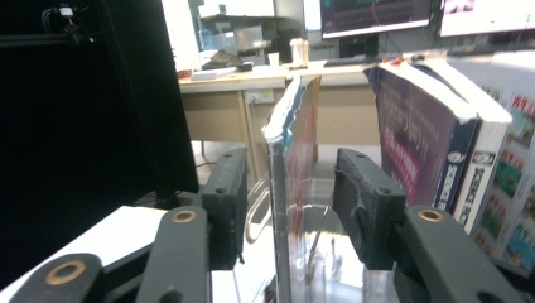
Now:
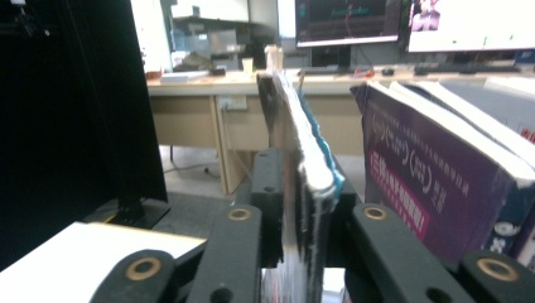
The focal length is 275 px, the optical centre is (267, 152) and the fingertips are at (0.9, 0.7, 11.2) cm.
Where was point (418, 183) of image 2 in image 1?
[413, 144]
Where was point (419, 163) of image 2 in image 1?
[414, 127]
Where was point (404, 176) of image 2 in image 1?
[405, 141]
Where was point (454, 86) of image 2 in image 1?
[462, 63]
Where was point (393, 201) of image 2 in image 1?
[399, 167]
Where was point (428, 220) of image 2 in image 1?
[419, 171]
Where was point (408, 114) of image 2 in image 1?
[406, 87]
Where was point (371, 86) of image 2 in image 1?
[381, 67]
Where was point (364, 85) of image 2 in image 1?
[375, 67]
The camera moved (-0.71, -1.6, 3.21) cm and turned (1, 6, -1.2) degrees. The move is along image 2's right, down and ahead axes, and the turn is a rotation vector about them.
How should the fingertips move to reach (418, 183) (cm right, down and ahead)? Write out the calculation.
Same point in image 1: (413, 144)
Lens distortion: small
With the camera's turn undone = (413, 144) rotated by (-1, -6, 1.2) degrees = (378, 152)
Parallax in x = 378 − 418 = -40 px
Pixels from centre = 378 − 267 = 111 px
Depth = (focal length × move right − pixels from centre × move ahead) ÷ parallax = (275 × (-0.71) − 111 × 3.21) ÷ (-40) = (-195.25 − 356.31) ÷ (-40) = -551.56 ÷ (-40) = 13.8 cm
Right of the camera = (x − centre x) × depth ÷ focal length = (418 − 267) × 13.8 ÷ 275 = 7.6 cm
Down from the camera = (y − centre y) × depth ÷ focal length = (183 − 152) × 13.8 ÷ 275 = 1.6 cm
From the fingertips = (right, down, depth) − fingertips = (7.6, 1.6, 13.8) − (0.9, 0.7, 11.2) = (6.7, 0.9, 2.6) cm
Would the fingertips close on that exact spot? no
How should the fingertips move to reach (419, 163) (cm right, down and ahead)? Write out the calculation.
Same point in image 1: (414, 127)
Lens distortion: small
With the camera's turn undone = (414, 127) rotated by (-1, -6, 1.2) degrees = (379, 136)
Parallax in x = 379 − 419 = -40 px
Pixels from centre = 379 − 267 = 112 px
Depth = (focal length × move right − pixels from centre × move ahead) ÷ parallax = (275 × (-0.71) − 112 × 3.21) ÷ (-40) = (-195.25 − 359.52) ÷ (-40) = -554.77 ÷ (-40) = 13.9 cm
Right of the camera = (x − centre x) × depth ÷ focal length = (419 − 267) × 13.9 ÷ 275 = 7.7 cm
Down from the camera = (y − centre y) × depth ÷ focal length = (163 − 152) × 13.9 ÷ 275 = 0.6 cm
From the fingertips = (right, down, depth) − fingertips = (7.7, 0.6, 13.9) − (0.9, 0.7, 11.2) = (6.8, -0.1, 2.7) cm
Would the fingertips close on that exact spot? no
